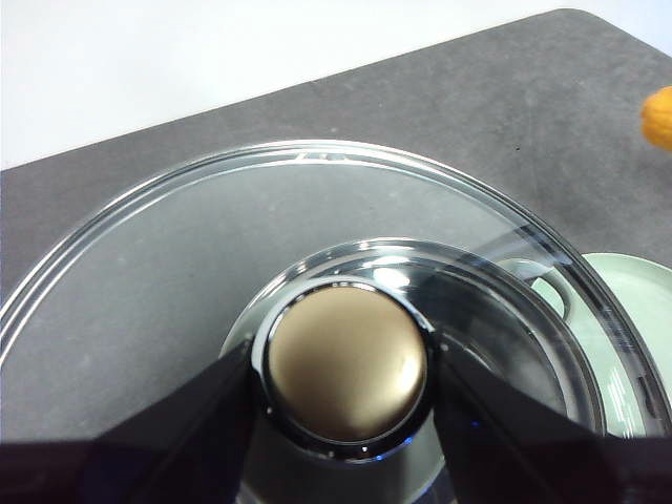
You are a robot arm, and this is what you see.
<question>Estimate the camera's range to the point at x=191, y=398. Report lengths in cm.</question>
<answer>Around 9.4 cm</answer>
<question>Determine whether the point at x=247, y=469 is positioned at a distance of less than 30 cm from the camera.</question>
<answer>Yes</answer>
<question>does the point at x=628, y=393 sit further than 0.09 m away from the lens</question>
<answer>Yes</answer>
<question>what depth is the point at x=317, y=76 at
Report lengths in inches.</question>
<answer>Around 30.7 in</answer>
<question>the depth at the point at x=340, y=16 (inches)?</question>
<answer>Around 28.6 in</answer>
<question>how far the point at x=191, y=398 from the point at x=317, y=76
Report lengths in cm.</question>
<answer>Around 75.5 cm</answer>
